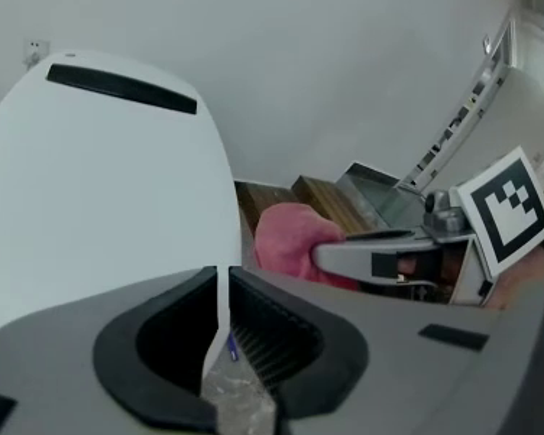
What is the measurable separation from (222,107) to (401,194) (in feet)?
6.45

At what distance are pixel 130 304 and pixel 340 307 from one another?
7.3 centimetres

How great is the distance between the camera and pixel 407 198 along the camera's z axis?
2.10 metres

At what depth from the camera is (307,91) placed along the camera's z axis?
806mm

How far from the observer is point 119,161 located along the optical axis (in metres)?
0.24

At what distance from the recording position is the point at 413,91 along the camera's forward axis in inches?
43.58

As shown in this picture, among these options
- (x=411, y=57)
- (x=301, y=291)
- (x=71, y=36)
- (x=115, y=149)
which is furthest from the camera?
(x=411, y=57)

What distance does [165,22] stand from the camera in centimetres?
39.7

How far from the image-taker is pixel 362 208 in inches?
52.48

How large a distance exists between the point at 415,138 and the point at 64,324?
198.7 cm

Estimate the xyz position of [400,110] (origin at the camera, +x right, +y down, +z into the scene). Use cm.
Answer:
(81.1, -60.0, 118.3)

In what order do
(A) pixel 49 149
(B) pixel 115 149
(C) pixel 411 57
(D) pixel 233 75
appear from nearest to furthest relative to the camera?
(A) pixel 49 149
(B) pixel 115 149
(D) pixel 233 75
(C) pixel 411 57

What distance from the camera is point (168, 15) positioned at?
15.18 inches

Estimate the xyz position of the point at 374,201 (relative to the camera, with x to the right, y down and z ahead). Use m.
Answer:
(0.644, -0.082, 1.379)

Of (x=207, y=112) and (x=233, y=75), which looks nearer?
(x=207, y=112)

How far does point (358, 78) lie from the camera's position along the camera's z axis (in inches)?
33.95

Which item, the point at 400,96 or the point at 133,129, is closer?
the point at 133,129

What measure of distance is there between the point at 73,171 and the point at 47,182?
0.114 feet

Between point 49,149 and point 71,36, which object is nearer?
point 49,149

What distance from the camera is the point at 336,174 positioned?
1383mm

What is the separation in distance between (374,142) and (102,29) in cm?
147.4

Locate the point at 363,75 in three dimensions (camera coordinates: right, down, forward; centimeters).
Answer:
(45.5, -61.7, 86.3)

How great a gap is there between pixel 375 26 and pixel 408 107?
67.2 centimetres
